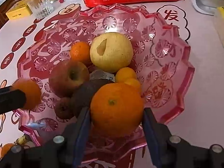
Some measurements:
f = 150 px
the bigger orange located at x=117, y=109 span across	4.1 centimetres.
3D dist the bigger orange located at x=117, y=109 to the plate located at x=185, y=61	11.6 centimetres.
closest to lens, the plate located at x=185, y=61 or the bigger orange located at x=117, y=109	The bigger orange.
